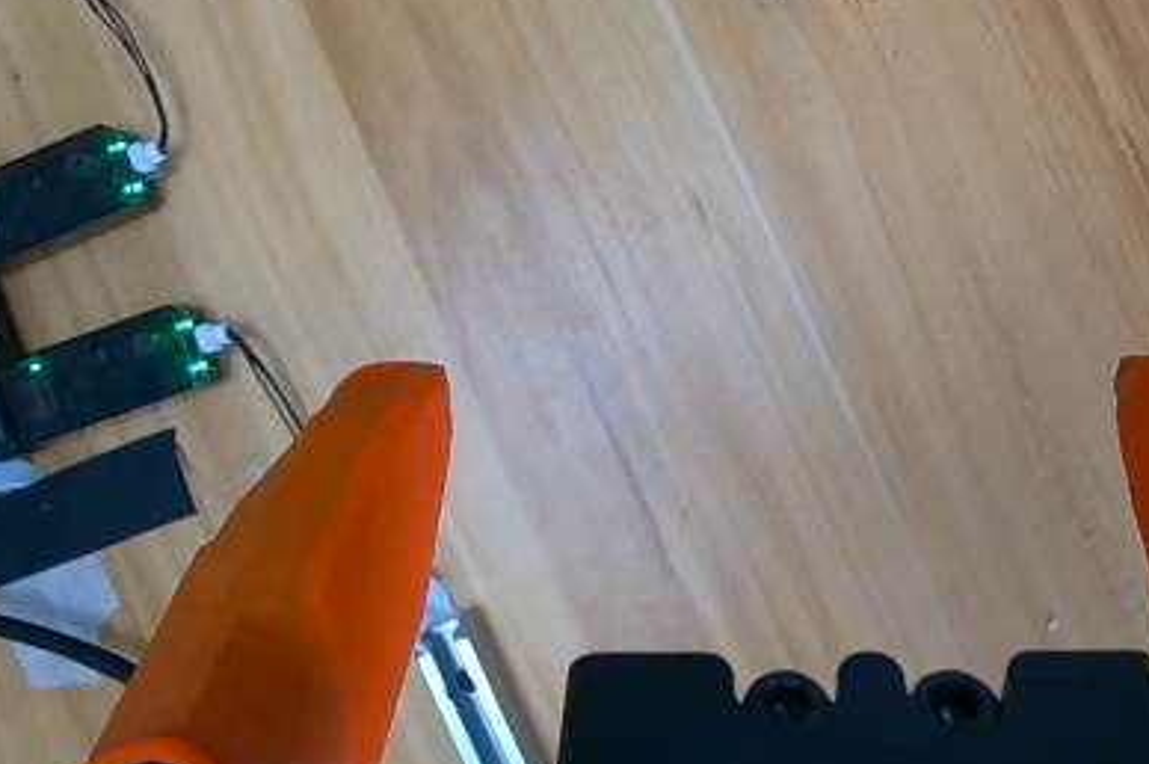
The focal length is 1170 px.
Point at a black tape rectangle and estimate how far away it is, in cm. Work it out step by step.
Location: (119, 496)
Opposite edges: (28, 488), (57, 562)
Span in the image = sqrt((57 - 28)^2 + (562 - 488)^2) = 79 px
Actual span ≈ 2.2 cm
Depth = focal length * actual span / span in the image = 1170 * 2.2 / 79 = 32.6 cm
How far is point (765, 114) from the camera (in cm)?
31.0
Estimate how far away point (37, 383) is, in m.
0.309
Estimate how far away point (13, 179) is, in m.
0.308
